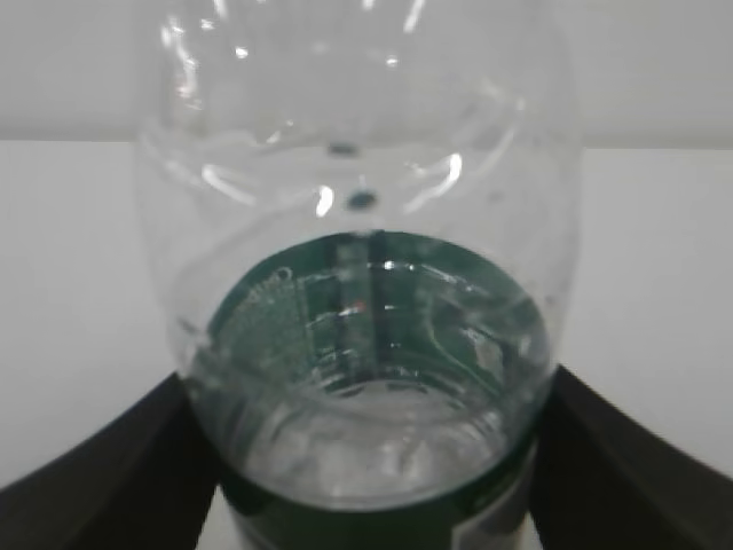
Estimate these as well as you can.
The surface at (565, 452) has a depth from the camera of 0.091 m.
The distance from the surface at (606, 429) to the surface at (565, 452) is 0.009 m.
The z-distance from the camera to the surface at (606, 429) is 0.085 m.
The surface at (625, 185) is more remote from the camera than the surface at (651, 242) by 0.044 m.
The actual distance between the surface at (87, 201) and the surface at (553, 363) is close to 0.269 m.
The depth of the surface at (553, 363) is 0.192 m.
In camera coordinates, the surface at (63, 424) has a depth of 0.190 m.
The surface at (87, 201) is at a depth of 0.325 m.
